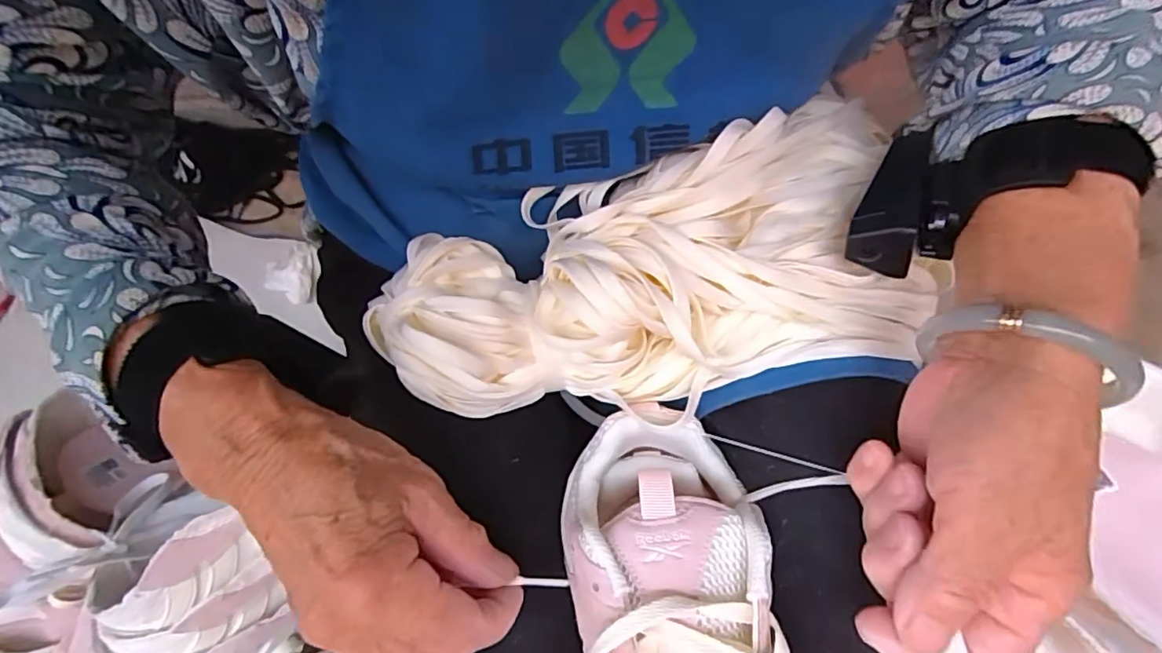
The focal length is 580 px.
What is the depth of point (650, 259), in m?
0.269
